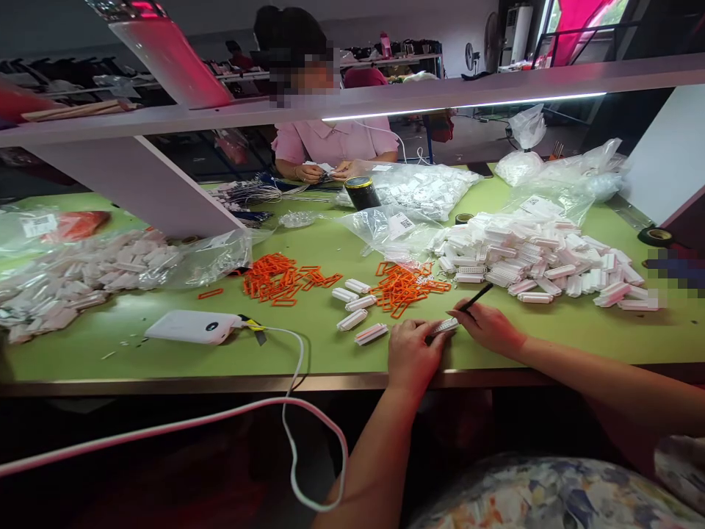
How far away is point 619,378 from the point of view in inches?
7.73

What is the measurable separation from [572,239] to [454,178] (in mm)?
395

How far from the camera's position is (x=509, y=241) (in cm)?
40.1

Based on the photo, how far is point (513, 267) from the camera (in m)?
0.385

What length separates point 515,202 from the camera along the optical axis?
0.554 meters

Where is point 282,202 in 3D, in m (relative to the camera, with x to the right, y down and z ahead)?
(-0.223, -0.284, 0.946)

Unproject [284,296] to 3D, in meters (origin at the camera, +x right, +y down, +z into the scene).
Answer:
(-0.131, 0.089, 0.570)

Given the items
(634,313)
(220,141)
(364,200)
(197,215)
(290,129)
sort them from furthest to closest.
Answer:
(220,141) → (290,129) → (197,215) → (364,200) → (634,313)

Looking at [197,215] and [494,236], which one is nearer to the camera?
[494,236]

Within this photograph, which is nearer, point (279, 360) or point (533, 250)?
point (533, 250)

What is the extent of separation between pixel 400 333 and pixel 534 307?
24.5 centimetres

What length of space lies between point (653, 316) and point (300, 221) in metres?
0.833

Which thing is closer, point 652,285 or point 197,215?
point 652,285

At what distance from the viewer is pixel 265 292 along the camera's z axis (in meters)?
0.598

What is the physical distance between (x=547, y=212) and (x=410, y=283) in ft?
1.437

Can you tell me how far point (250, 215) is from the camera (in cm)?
88.3

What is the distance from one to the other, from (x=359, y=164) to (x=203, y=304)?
0.658 meters

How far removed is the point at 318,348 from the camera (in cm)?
44.8

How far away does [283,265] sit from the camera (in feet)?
2.114

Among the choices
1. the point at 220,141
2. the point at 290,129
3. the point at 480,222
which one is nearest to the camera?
the point at 480,222

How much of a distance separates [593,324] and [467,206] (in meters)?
0.491

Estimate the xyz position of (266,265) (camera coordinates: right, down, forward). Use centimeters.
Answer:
(-18.6, 0.3, 65.0)

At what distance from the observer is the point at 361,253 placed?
0.599 metres
